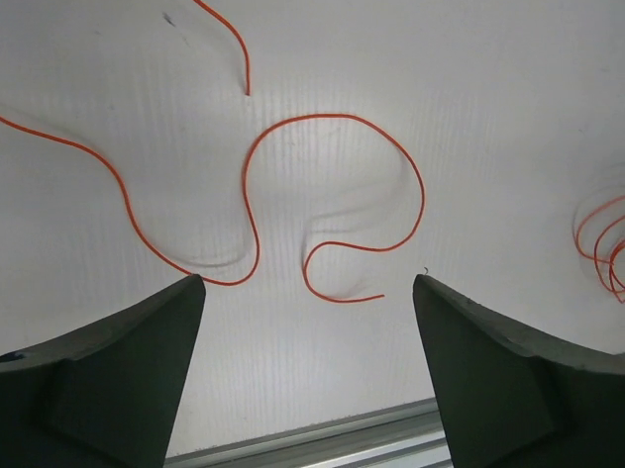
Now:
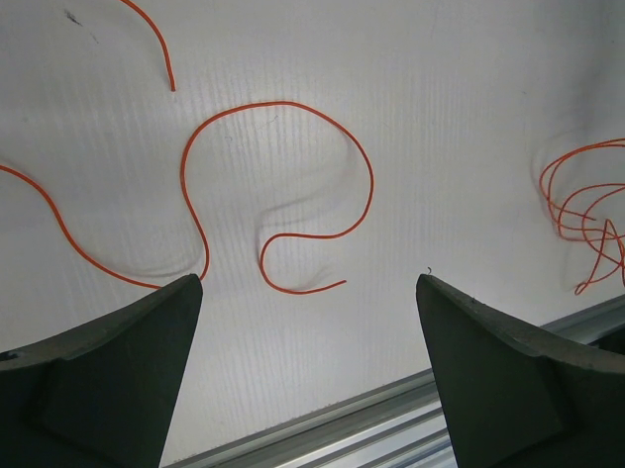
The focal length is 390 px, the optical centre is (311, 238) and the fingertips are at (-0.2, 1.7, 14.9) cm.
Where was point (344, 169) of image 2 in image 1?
[396, 186]
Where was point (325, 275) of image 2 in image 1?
[364, 287]
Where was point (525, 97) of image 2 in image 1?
[582, 135]
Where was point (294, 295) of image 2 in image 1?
[332, 303]
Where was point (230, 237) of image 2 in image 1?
[279, 239]
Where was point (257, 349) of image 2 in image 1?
[288, 351]
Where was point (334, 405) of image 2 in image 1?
[354, 416]
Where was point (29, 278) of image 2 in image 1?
[91, 253]
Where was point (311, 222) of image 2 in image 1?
[358, 234]
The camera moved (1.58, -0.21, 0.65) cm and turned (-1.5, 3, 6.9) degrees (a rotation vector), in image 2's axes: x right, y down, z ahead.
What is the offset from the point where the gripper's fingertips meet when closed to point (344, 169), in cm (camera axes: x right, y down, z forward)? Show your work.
Match in image 1: (396, 186)
Lens distortion: small
With the camera's turn undone = (396, 186) rotated by (1.5, -3, -6.9) degrees = (368, 168)
Parallax in x = 368 - 344 = 24 px
Pixels from centre = 368 - 311 = 57 px
Depth = (focal length × move right - pixels from centre × move ahead) / parallax = (390 × 1.58 - 57 × 0.65) / 24 = (616.2 - 37.05) / 24 = 579.15 / 24 = 24.1 cm
Right of the camera = (x - centre x) × depth / focal length = (344 - 311) × 24.1 / 390 = 2.0 cm
Down from the camera = (y - centre y) × depth / focal length = (169 - 238) × 24.1 / 390 = -4.3 cm
Offset = (right, down, depth) - fingertips = (2.0, -4.3, 24.1) - (-0.2, 1.7, 14.9) = (2.2, -6.0, 9.2) cm
Between the fingers? no
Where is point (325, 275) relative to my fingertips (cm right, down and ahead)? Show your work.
Match in image 1: (364, 287)
Lens distortion: small
With the camera's turn undone = (364, 287) rotated by (1.5, -3, -6.9) degrees = (348, 271)
Parallax in x = 348 - 325 = 23 px
Pixels from centre = 348 - 311 = 37 px
Depth = (focal length × move right - pixels from centre × move ahead) / parallax = (390 × 1.58 - 37 × 0.65) / 23 = (616.2 - 24.05) / 23 = 592.15 / 23 = 25.7 cm
Right of the camera = (x - centre x) × depth / focal length = (325 - 311) × 25.7 / 390 = 0.9 cm
Down from the camera = (y - centre y) × depth / focal length = (275 - 238) × 25.7 / 390 = 2.4 cm
Offset = (right, down, depth) - fingertips = (0.9, 2.4, 25.7) - (-0.2, 1.7, 14.9) = (1.1, 0.7, 10.8) cm
Between the fingers? no
